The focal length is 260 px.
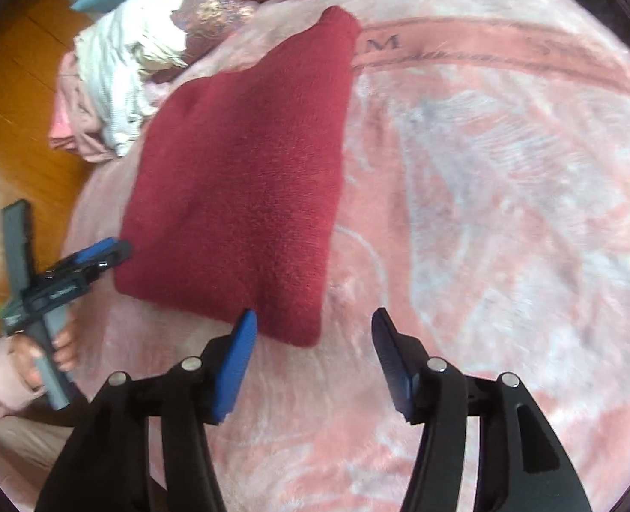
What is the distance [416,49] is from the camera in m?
0.223

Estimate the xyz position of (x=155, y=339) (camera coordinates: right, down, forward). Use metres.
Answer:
(-0.177, 0.094, 0.244)

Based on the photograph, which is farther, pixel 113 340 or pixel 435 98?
pixel 113 340

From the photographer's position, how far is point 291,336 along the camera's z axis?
15.0 centimetres

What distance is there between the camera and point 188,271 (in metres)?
0.181

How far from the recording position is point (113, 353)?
0.277 m

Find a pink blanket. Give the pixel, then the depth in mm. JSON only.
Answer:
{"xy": [484, 183], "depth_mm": 156}

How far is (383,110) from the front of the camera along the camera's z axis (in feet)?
0.689

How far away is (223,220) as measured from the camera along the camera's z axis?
17.2 centimetres

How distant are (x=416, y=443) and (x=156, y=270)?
238 millimetres

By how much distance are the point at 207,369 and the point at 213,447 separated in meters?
0.179

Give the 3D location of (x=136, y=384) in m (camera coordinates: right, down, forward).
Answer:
(-0.059, 0.043, 0.064)

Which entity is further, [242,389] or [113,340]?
[113,340]

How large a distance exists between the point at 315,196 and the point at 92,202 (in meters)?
0.714

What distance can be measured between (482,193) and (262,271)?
15.9 cm

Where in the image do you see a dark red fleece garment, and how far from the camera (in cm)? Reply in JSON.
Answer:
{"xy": [244, 183], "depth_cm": 16.8}

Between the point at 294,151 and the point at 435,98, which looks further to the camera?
the point at 435,98

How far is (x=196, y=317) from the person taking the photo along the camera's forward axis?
22.5 centimetres

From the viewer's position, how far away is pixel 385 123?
0.671ft
